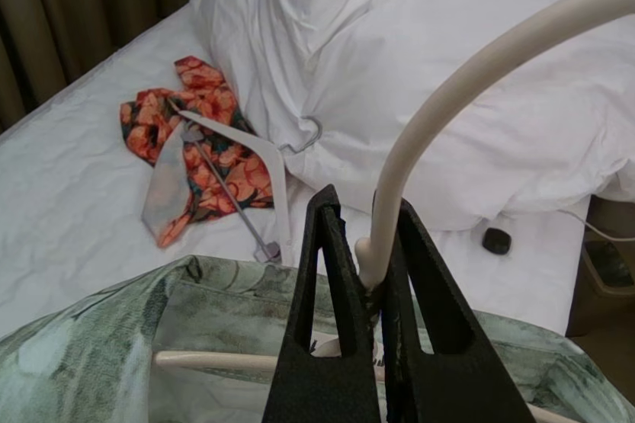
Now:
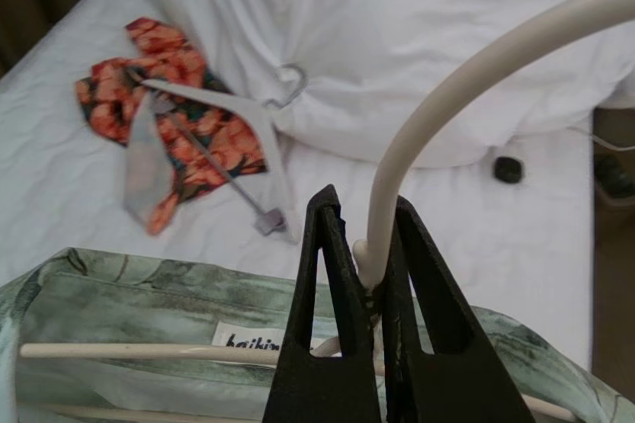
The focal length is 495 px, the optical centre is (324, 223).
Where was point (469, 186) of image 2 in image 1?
[457, 250]
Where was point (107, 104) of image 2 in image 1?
[145, 126]
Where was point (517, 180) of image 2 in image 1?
[505, 252]
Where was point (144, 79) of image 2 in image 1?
[181, 110]
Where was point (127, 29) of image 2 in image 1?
[176, 64]
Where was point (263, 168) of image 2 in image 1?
[270, 204]
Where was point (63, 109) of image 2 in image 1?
[106, 125]
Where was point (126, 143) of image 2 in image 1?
[154, 163]
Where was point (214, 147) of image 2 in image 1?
[230, 179]
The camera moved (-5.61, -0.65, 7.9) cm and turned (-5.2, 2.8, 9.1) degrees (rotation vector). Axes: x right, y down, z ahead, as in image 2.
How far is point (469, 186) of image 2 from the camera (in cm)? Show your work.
Match in image 1: (457, 250)
Lens distortion: small
Corrected for the turn = (457, 250) rotated by (5.2, -2.8, -9.1) degrees = (431, 186)
Parallax in x = 431 - 469 = -38 px
Pixels from centre = 431 - 324 = 107 px
Depth = (focal length * move right - pixels from centre * move ahead) / parallax = (495 * (-5.61) - 107 * 7.9) / (-38) = (-2776.95 - 845.3) / (-38) = -3622.25 / (-38) = 95.3 cm
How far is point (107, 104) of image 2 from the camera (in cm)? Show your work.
Match in image 1: (145, 126)
Lens distortion: small
Corrected for the turn = (145, 126) rotated by (5.2, -2.8, -9.1) degrees = (96, 109)
Parallax in x = 96 - 107 = -11 px
Pixels from centre = 96 - 324 = -228 px
Depth = (focal length * move right - pixels from centre * move ahead) / parallax = (495 * (-5.61) - (-228) * 7.9) / (-11) = (-2776.95 - (-1801.2)) / (-11) = -975.75 / (-11) = 88.7 cm
